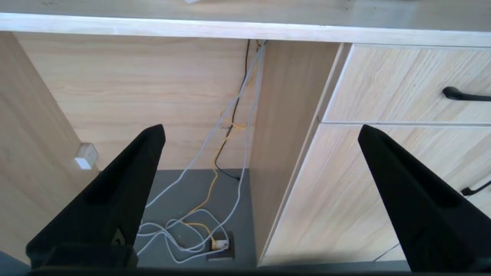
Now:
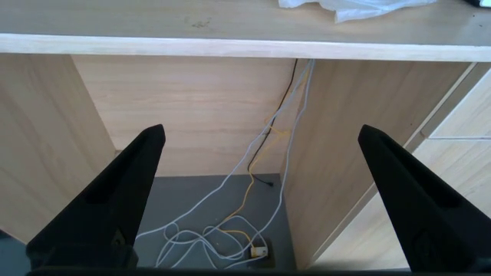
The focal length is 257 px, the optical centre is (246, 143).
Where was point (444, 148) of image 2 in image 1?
[341, 133]
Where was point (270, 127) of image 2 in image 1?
[232, 121]
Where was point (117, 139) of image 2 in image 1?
[81, 131]
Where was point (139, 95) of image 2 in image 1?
[96, 86]
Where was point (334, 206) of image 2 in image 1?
[275, 197]
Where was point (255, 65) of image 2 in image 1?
[208, 57]
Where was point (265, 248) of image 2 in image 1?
[226, 241]
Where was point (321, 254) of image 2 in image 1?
[268, 247]
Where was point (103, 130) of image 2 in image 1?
[63, 121]
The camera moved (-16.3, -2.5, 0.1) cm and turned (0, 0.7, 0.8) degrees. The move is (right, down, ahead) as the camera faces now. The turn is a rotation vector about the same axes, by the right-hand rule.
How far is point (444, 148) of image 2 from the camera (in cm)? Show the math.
Match in image 1: (341, 133)
Lens distortion: small
Without the rotation = (341, 133) rotated by (0, -0.7, -0.8) degrees = (337, 132)
Parallax in x = 337 - 444 = -107 px
Pixels from centre = 337 - 246 = 91 px
Depth = (focal length * move right - pixels from centre * move ahead) / parallax = (257 * (-16.3) - 91 * 0.1) / (-107) = (-4189.1 - 9.1) / (-107) = -4198.2 / (-107) = 39.2 cm
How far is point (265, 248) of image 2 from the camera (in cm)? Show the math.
Match in image 1: (226, 241)
Lens distortion: small
Without the rotation = (226, 241) rotated by (0, -0.7, -0.8) degrees = (224, 241)
Parallax in x = 224 - 265 = -41 px
Pixels from centre = 224 - 246 = -22 px
Depth = (focal length * move right - pixels from centre * move ahead) / parallax = (257 * (-16.3) - (-22) * 0.1) / (-41) = (-4189.1 - (-2.2)) / (-41) = -4186.9 / (-41) = 102.1 cm
